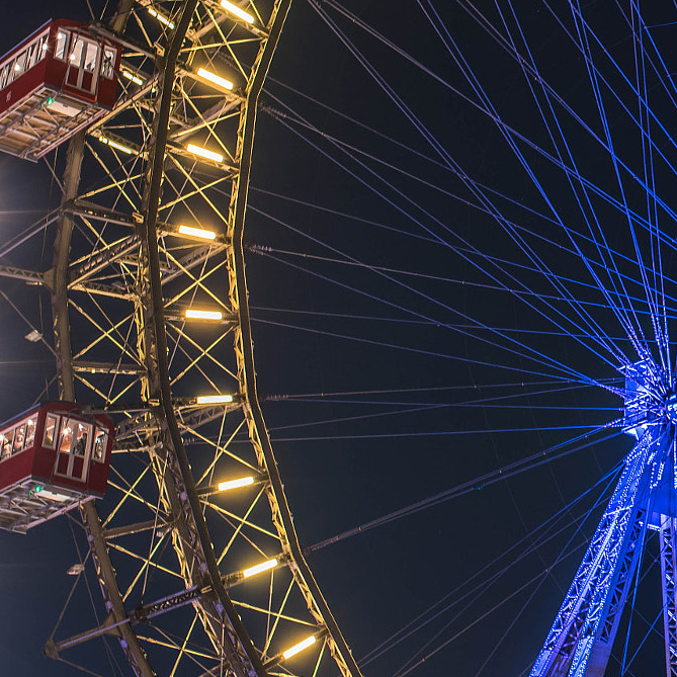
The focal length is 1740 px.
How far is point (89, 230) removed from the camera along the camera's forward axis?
30.9m

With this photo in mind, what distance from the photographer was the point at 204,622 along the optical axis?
30.6 meters

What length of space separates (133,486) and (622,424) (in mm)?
10515

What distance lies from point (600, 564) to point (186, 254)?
1145 cm

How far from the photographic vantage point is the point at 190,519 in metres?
30.4

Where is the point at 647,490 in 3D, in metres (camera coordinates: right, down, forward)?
(6.45, 3.17, 36.00)

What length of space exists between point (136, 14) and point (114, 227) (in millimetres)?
4364

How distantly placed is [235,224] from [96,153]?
2969mm

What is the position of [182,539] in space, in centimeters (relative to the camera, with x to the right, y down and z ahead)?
(-271, 352, 3052)

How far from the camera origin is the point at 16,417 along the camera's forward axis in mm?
29130

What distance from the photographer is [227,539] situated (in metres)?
32.4

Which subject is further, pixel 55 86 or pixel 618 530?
pixel 618 530

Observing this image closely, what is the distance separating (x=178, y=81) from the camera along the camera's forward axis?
30887 millimetres

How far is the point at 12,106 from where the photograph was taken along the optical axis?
3003 centimetres

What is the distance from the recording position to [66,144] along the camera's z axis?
3136 centimetres

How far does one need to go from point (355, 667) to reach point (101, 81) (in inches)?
453

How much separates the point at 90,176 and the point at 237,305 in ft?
13.1

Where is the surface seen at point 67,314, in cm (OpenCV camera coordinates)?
(-473, -42, 3078)

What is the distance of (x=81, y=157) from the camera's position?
31154 mm
